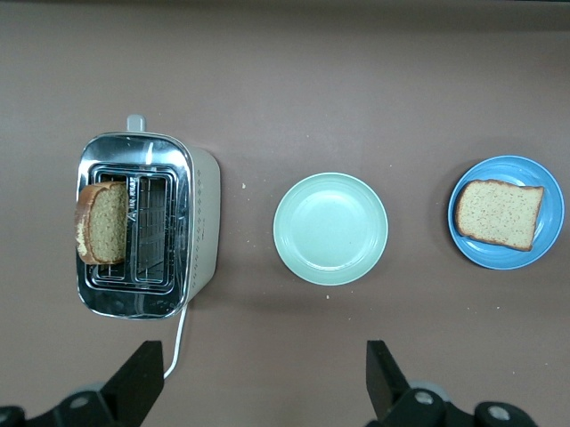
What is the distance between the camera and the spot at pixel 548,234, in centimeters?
Approximately 59.5 cm.
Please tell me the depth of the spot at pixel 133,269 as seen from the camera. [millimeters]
Somewhere near 456 mm.
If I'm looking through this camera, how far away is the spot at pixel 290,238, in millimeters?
Roughly 618 mm.
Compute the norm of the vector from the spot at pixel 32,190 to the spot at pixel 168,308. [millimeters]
That's roughly 399 mm.
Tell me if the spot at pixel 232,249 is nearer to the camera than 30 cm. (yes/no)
no
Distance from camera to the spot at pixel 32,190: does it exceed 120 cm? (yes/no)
no
